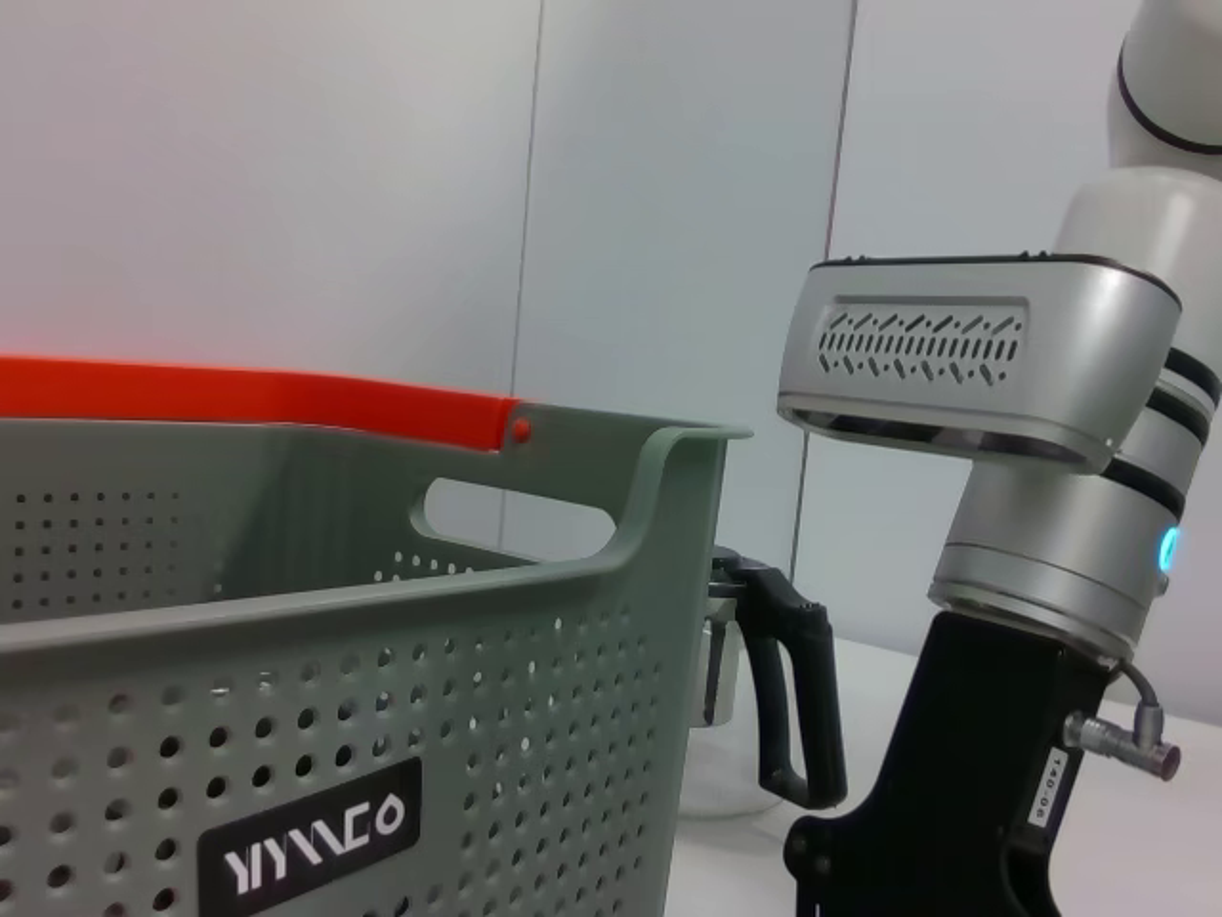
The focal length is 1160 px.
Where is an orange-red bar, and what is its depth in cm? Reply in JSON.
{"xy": [249, 392], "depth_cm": 51.0}
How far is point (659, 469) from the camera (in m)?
0.326
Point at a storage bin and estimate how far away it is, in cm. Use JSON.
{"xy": [380, 705], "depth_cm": 26.4}
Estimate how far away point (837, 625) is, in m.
0.970
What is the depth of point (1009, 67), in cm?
87.3
